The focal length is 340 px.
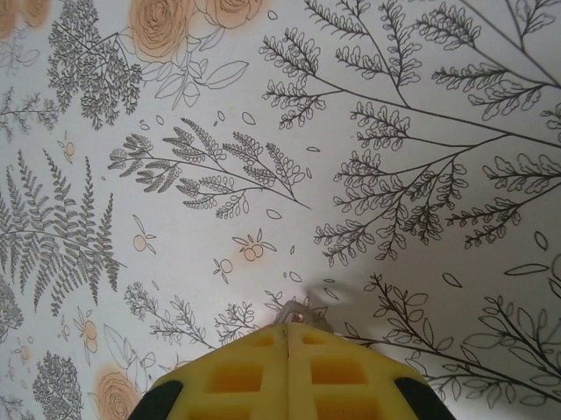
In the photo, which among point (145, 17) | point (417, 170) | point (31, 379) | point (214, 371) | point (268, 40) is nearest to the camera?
point (214, 371)

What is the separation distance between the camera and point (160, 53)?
0.486 feet

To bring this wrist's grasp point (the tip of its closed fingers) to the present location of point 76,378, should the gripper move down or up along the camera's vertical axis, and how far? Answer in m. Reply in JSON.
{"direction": "down", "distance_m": 0.062}

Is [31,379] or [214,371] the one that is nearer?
[214,371]

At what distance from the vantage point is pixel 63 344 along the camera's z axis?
0.655ft

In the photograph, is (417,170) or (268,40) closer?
(417,170)

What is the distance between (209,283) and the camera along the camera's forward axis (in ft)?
0.461

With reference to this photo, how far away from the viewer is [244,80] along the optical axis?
5.01 inches

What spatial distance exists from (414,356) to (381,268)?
0.091 feet

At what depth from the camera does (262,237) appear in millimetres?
127

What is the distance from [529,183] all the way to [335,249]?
57mm

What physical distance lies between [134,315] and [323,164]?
0.395 ft

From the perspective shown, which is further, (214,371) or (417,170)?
(417,170)

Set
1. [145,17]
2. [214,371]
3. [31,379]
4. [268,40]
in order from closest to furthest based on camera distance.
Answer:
1. [214,371]
2. [268,40]
3. [145,17]
4. [31,379]

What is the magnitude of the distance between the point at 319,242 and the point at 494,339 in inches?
2.23

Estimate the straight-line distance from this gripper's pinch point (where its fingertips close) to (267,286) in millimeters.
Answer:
35

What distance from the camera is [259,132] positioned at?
0.410 feet

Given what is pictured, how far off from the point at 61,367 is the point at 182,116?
171 millimetres

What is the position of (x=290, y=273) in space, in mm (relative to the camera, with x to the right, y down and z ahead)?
(3, 23, 122)

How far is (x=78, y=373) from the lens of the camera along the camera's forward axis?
0.193 metres

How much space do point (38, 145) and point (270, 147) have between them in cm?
16.3

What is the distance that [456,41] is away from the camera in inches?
3.63

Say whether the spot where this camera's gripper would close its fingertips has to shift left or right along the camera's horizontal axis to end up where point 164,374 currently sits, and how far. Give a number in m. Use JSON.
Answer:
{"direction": "left", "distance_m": 0.056}

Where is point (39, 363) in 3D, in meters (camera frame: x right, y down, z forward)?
(-0.155, 0.098, 0.215)

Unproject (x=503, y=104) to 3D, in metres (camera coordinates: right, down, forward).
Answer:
(0.057, -0.027, 0.088)

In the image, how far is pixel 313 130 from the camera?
0.115 meters

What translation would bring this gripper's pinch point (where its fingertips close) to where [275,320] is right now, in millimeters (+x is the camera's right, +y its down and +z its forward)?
(-4, 5, 32)
